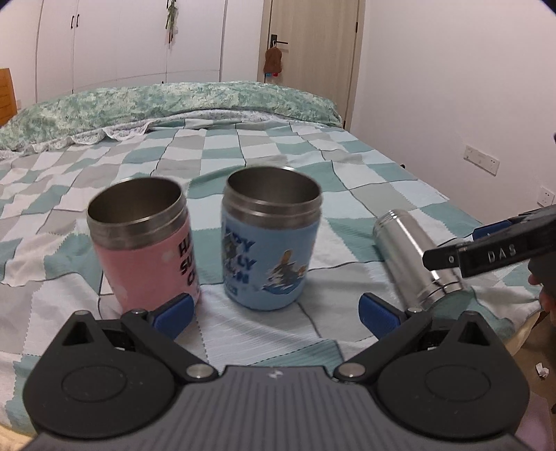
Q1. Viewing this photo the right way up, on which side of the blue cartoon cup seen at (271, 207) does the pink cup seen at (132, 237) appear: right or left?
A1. left

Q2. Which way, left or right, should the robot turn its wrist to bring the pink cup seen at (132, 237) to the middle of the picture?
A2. left

